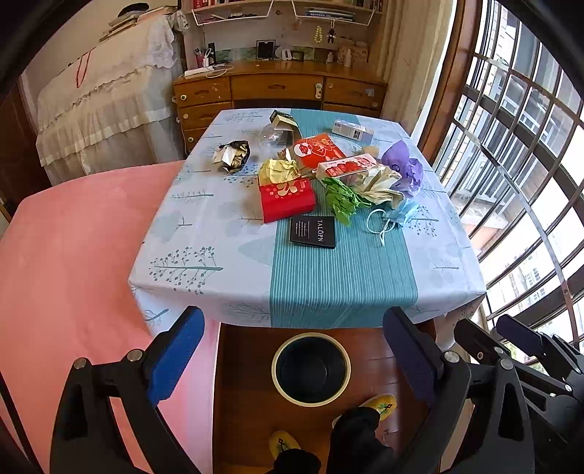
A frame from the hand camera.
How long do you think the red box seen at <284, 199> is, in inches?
~3.5 in
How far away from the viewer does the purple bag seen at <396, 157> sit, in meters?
~0.463 m
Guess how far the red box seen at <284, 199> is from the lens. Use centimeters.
~36.9 cm
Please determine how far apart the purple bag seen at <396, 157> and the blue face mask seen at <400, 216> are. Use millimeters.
~191 mm
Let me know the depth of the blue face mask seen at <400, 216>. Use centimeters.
~37.0 cm
